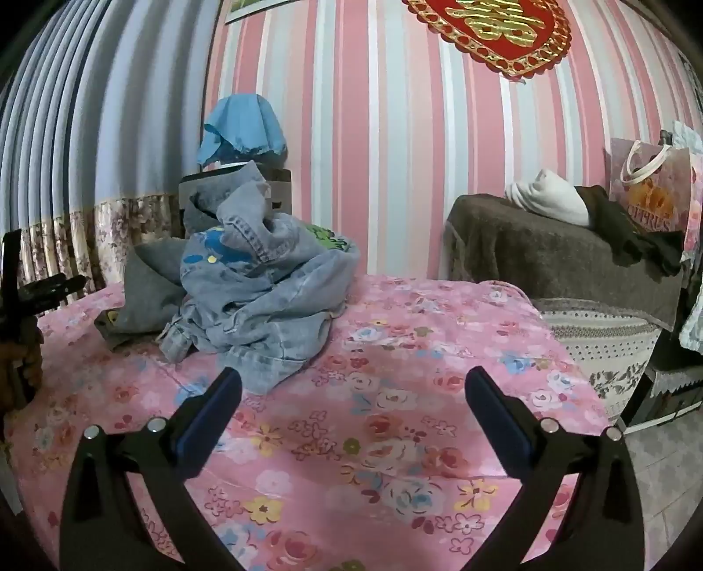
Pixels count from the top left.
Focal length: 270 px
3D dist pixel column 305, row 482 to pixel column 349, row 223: 39.2 in
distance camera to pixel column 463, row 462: 6.0 in
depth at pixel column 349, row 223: 41.8 in
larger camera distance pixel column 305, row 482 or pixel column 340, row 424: Pixel column 340, row 424
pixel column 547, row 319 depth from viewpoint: 19.8 in
